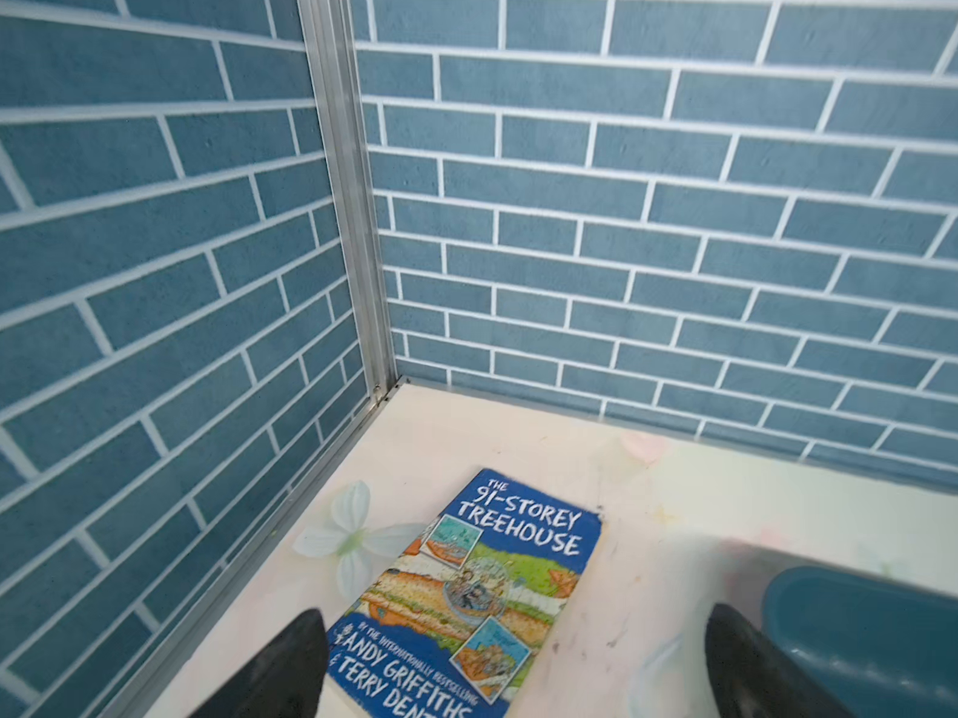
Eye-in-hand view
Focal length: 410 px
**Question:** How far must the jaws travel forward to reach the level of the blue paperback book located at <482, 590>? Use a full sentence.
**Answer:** The blue paperback book located at <482, 590> lies ahead of the gripper tips, along the gripper axis, by 5.5 in.

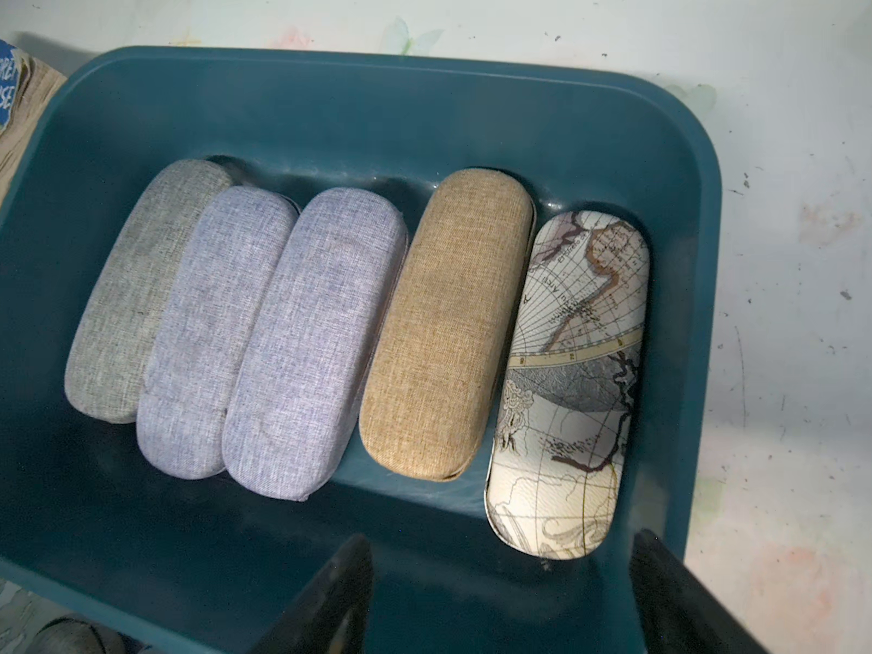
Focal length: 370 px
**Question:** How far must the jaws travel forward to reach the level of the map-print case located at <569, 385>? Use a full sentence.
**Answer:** The map-print case located at <569, 385> lies ahead of the gripper tips, along the gripper axis, by 3.2 in.

